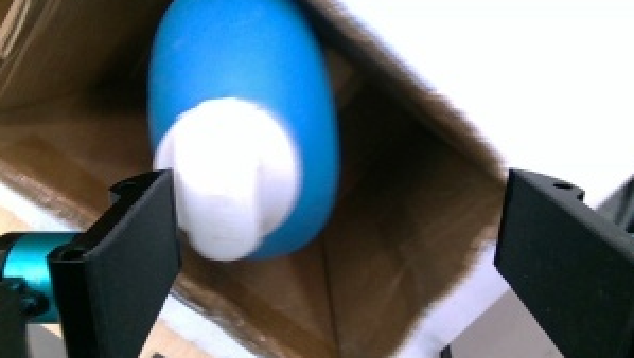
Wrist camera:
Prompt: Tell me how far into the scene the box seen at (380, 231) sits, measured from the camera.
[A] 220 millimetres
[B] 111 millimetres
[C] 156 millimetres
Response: [A] 220 millimetres

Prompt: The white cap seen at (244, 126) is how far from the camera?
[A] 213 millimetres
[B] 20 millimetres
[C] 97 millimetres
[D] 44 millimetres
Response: [C] 97 millimetres

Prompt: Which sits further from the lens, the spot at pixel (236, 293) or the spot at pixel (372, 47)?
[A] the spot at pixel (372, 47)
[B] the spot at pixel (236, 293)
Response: [B] the spot at pixel (236, 293)

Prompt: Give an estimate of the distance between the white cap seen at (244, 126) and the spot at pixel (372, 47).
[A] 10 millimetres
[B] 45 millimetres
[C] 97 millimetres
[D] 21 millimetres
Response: [B] 45 millimetres

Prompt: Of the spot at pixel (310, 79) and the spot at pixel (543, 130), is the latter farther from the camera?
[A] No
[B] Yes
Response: [B] Yes

